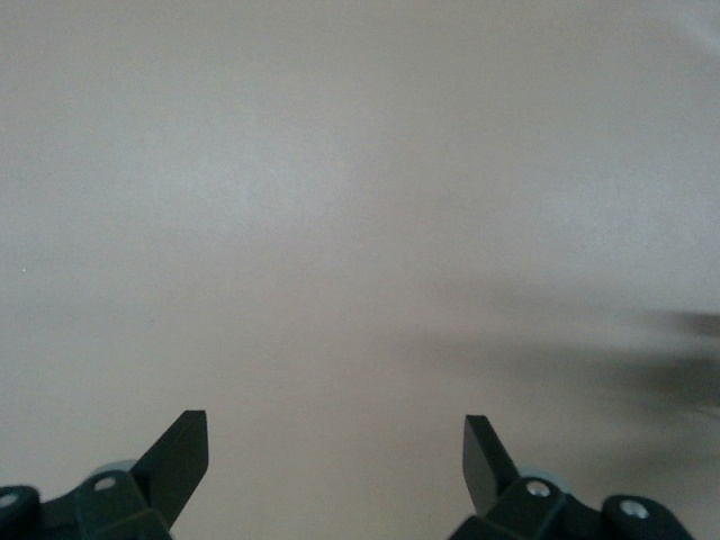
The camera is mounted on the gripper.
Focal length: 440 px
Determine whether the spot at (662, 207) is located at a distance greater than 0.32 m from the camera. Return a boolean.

True

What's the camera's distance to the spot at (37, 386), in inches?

~24.7 in.

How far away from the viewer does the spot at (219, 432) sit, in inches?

~24.5 in.

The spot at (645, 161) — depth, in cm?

~56.1 cm.

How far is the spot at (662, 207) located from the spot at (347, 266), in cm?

~42.1 cm.

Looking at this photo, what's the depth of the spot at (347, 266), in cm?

~59.2 cm.

